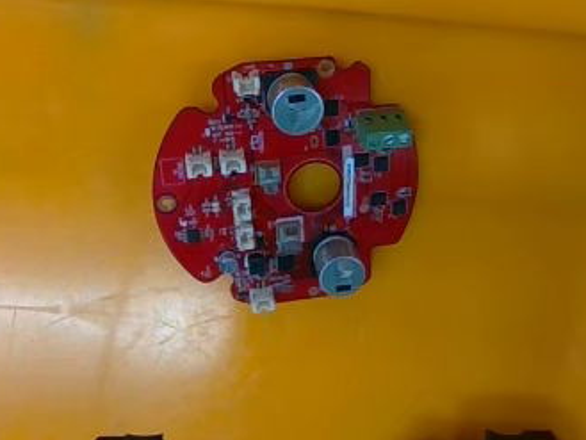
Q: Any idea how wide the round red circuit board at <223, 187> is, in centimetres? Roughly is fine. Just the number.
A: 9
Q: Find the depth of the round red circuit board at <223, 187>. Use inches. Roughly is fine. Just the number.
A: 9
